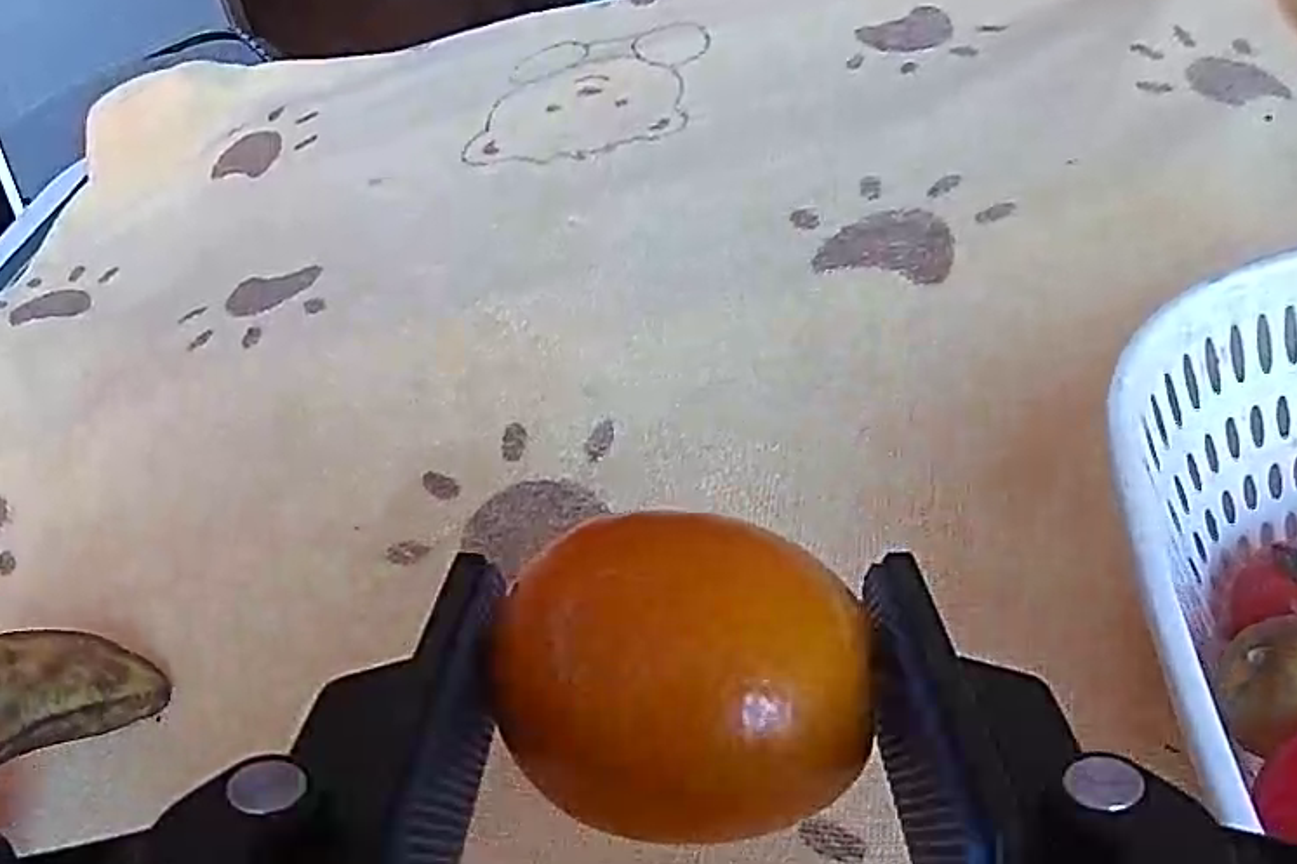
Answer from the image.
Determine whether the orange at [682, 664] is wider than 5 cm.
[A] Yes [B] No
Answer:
B
